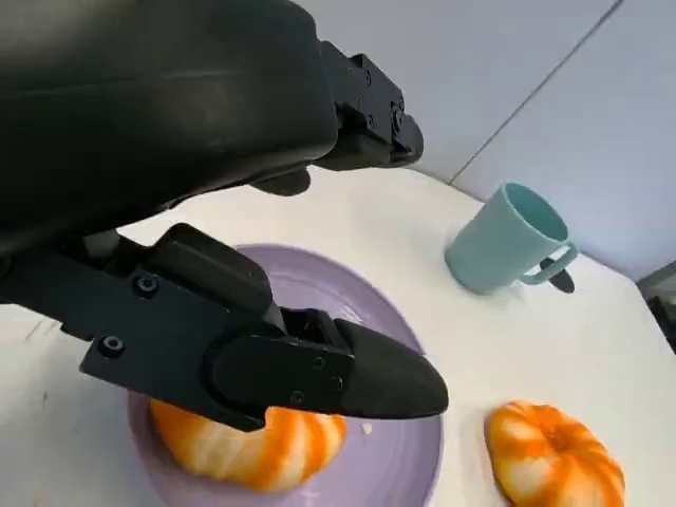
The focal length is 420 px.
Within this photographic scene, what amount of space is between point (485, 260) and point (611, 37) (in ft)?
0.792

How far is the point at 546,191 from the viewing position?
54.1 cm

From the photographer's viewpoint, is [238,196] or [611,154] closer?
[238,196]

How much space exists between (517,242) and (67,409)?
350 millimetres

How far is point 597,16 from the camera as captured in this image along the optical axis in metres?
0.376

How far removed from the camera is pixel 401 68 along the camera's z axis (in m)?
0.432

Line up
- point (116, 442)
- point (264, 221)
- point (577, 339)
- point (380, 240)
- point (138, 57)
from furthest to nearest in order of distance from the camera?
1. point (577, 339)
2. point (380, 240)
3. point (264, 221)
4. point (116, 442)
5. point (138, 57)

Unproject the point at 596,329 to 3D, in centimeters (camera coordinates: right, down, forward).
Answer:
(31.0, 9.1, 50.7)

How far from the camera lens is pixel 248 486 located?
0.209 metres

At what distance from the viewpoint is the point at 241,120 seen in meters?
0.066

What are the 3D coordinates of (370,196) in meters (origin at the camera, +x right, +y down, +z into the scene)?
(0.028, -0.063, 0.449)

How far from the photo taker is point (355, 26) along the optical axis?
0.405m

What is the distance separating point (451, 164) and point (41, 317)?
44.9 centimetres

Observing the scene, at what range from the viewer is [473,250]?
408 mm

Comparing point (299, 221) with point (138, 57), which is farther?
point (299, 221)

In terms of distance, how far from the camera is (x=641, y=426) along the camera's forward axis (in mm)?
430

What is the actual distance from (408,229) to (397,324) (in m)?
0.154

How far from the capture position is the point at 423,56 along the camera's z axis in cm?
42.1

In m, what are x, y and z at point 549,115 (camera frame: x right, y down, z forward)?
(0.228, -0.155, 0.457)

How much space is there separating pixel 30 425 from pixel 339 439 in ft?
0.511

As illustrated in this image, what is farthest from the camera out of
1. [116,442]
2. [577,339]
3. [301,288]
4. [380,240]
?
[577,339]

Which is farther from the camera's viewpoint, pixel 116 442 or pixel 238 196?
pixel 238 196

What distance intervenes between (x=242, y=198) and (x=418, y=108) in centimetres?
23.3
